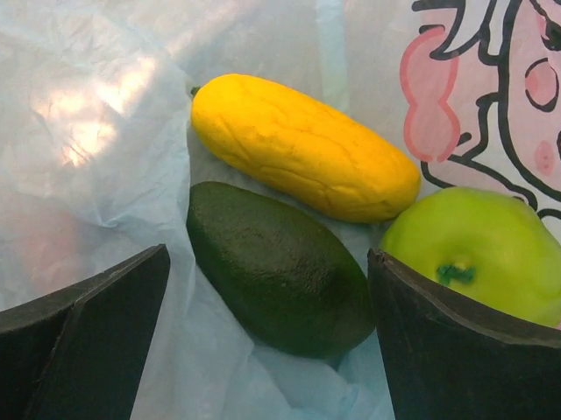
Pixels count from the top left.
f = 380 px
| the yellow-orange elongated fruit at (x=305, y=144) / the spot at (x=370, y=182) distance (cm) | 3.3 |
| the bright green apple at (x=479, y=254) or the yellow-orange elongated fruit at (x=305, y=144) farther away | yellow-orange elongated fruit |
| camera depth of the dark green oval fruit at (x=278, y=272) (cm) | 15.1 |
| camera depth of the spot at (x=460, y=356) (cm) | 7.1 |
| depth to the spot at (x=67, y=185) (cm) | 18.3 |
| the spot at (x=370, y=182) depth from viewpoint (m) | 0.169 |
